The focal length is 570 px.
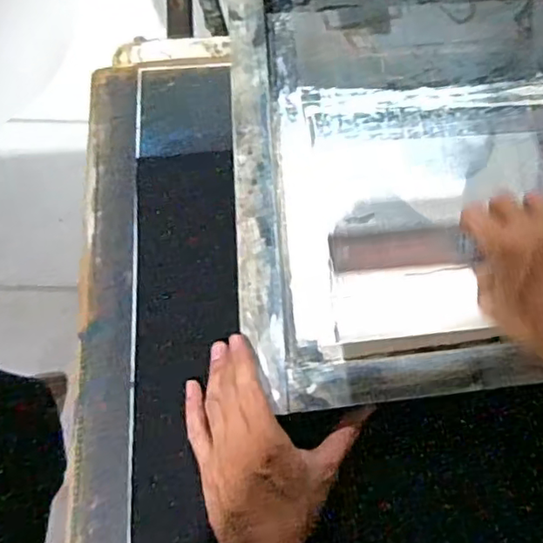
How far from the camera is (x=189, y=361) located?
0.55 meters

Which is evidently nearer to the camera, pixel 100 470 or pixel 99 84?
pixel 100 470

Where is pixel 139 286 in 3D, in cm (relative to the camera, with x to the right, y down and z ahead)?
(-11.7, 1.0, 55.9)

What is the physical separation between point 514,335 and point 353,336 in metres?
0.16

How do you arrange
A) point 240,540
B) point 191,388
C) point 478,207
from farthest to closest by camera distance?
1. point 191,388
2. point 240,540
3. point 478,207

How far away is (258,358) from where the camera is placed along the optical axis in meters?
0.50

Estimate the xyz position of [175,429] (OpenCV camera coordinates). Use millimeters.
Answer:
(-78, 133, 541)

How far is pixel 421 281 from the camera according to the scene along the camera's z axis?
526mm

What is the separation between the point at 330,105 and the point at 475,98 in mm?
151

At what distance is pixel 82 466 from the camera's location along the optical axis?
535 millimetres

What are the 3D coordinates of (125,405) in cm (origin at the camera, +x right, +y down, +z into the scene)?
(-12.0, 11.2, 54.3)

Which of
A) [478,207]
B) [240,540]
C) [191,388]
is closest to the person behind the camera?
[478,207]

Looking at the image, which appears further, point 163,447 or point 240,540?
point 163,447

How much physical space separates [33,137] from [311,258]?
119.5 centimetres

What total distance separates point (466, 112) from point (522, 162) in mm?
76

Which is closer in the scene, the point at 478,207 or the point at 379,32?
the point at 478,207

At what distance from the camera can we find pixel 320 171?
55.4cm

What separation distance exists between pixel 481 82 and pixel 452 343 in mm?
272

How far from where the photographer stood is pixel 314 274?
0.54 meters

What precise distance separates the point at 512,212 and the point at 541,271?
5.5 centimetres

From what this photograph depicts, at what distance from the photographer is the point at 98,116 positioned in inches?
23.01

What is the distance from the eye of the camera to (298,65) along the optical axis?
22.67 inches

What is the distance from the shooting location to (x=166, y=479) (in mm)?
535
